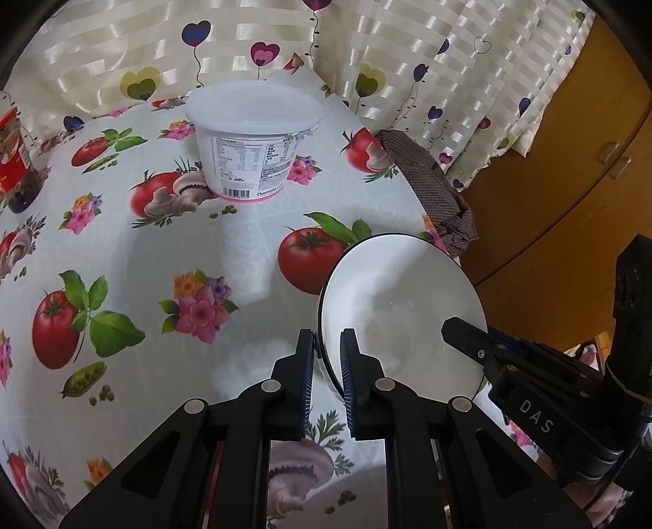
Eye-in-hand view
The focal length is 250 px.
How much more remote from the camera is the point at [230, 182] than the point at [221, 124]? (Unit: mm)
about 54 millimeters
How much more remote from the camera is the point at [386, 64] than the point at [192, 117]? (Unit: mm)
about 208 millimeters
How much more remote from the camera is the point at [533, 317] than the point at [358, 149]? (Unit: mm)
about 368 millimeters
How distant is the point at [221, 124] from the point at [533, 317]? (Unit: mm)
about 990 millimeters
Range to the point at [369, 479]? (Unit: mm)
about 135 millimeters
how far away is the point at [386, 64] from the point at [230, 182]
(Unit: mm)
about 411 millimeters
